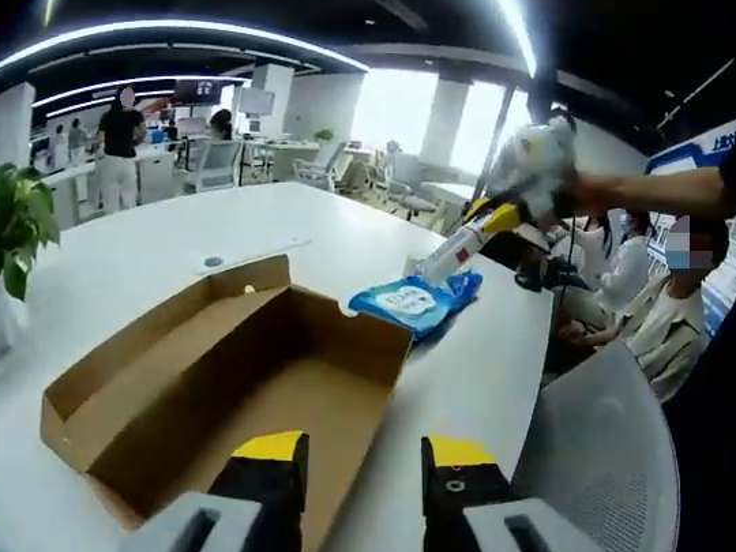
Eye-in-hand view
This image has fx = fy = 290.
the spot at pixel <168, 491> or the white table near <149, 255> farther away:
The white table near <149, 255>.
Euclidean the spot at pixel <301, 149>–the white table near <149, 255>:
330.1cm.
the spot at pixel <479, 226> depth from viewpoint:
31.0cm.
